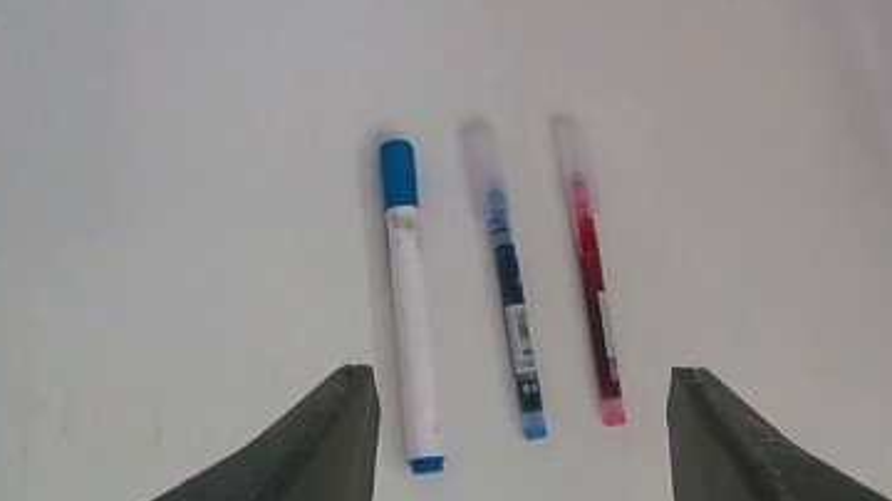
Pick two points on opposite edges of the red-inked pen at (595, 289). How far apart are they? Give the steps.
Physical span ≈ 14.6 cm
Opposite edges: (567, 118), (618, 424)
Span in the image = √((618 - 567)² + (424 - 118)²) = 310 px
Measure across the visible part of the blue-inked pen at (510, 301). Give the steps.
Physical span ≈ 14.8 cm
Opposite edges: (476, 122), (537, 438)
Span in the image = √((537 - 476)² + (438 - 122)²) = 322 px
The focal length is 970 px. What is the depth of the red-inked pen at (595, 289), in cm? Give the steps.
Depth = focal length × physical span / span in the image = 970 × 14.6 / 310 = 45.7 cm
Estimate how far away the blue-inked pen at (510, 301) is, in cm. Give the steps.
Depth = focal length × physical span / span in the image = 970 × 14.8 / 322 = 44.6 cm
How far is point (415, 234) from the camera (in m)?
0.417
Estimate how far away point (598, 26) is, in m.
0.481
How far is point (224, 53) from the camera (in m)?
0.432
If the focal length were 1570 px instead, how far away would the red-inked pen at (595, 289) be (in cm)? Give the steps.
Depth = focal length × physical span / span in the image = 1570 × 14.6 / 310 = 73.9 cm
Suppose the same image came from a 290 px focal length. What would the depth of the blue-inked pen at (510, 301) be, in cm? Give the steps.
Depth = focal length × physical span / span in the image = 290 × 14.8 / 322 = 13.3 cm
